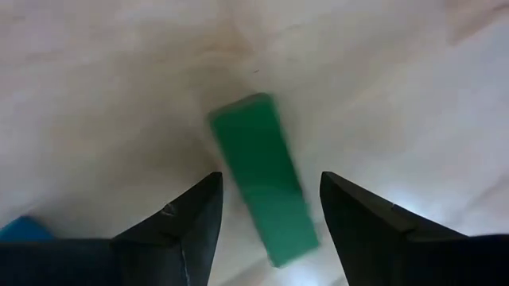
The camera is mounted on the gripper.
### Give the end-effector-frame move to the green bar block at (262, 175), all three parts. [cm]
left: 0.7cm, up: 0.5cm, back: 0.1cm

